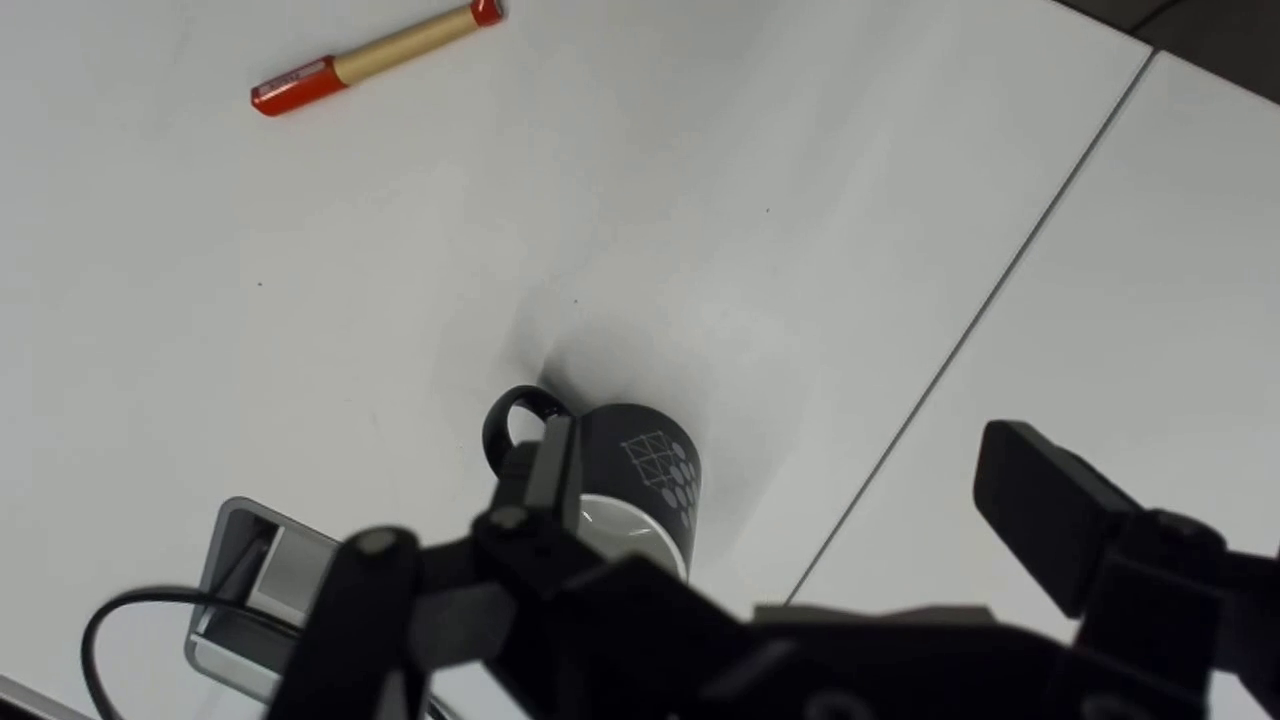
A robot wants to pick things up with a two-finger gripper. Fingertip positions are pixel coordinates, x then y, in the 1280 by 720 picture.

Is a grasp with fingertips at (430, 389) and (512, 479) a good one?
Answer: No

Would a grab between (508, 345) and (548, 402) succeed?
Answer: No

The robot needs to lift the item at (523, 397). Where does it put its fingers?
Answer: [[494, 361], [544, 444]]

